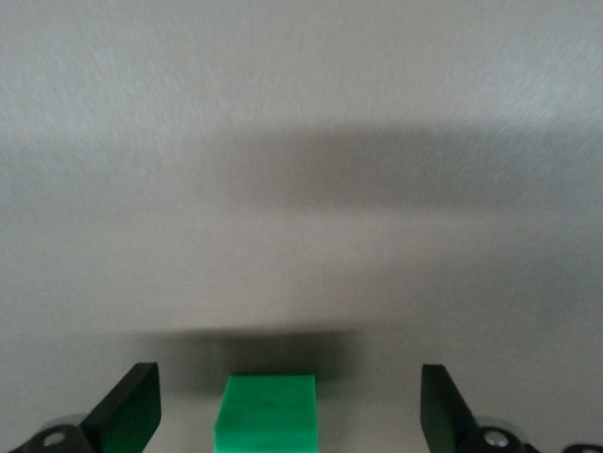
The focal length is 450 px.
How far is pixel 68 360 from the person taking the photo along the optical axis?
171 millimetres

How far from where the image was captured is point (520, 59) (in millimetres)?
153

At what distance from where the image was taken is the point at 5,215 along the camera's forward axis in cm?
16.2

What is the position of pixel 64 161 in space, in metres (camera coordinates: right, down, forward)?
(-0.083, -0.023, 0.158)

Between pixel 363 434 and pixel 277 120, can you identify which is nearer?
pixel 277 120

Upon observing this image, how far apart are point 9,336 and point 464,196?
0.580 feet

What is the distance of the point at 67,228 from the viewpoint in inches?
6.40

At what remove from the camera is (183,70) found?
153mm

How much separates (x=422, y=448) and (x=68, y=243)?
15.9 centimetres

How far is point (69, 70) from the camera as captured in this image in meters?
0.153

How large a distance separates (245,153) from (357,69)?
0.161 feet

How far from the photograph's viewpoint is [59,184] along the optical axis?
0.160 meters

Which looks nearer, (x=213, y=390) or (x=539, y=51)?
(x=539, y=51)

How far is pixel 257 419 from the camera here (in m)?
0.150

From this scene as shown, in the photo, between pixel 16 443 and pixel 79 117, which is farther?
pixel 16 443

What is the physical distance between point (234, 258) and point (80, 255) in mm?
56

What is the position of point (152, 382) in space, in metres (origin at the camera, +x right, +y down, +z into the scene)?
(-0.049, 0.051, 0.148)

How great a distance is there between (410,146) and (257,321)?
8.6 cm

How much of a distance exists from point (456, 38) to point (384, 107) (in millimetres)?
34

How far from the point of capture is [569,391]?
0.574 feet

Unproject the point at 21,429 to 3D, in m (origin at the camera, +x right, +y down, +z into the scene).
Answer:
(-0.108, 0.079, 0.176)
